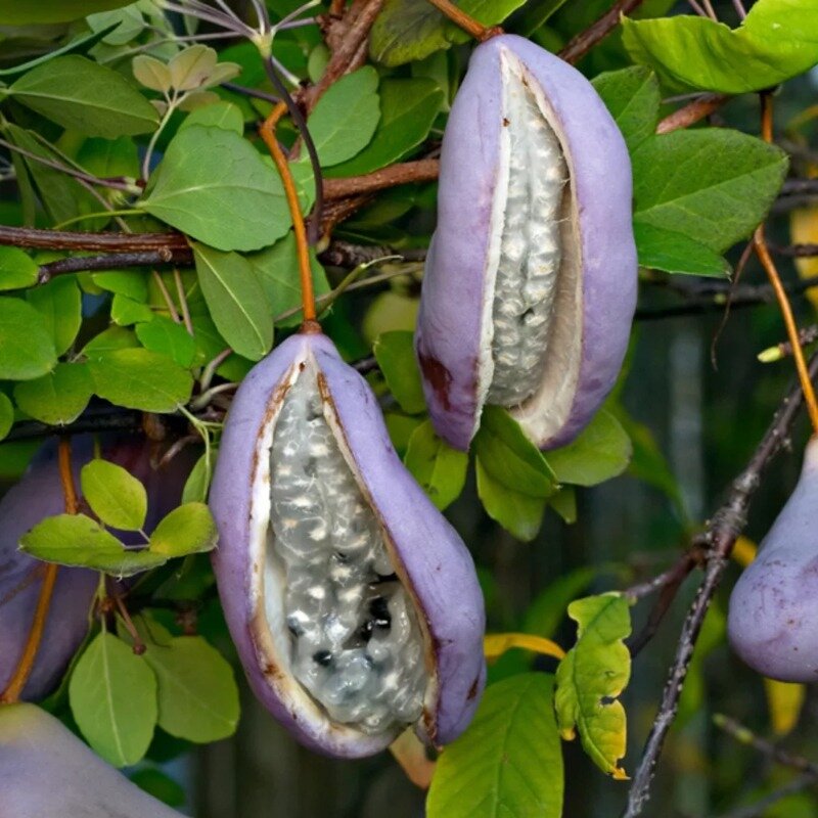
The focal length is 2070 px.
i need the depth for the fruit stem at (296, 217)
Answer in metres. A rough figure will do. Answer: 0.51 metres
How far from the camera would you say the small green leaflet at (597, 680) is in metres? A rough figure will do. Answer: 0.51 metres
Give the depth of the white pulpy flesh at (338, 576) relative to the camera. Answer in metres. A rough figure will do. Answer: 0.50 metres
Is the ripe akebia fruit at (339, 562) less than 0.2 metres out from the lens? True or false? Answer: False
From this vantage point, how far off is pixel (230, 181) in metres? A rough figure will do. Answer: 0.51 metres
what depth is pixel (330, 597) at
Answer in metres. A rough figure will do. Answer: 0.50 metres
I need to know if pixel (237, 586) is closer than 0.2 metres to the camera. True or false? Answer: False
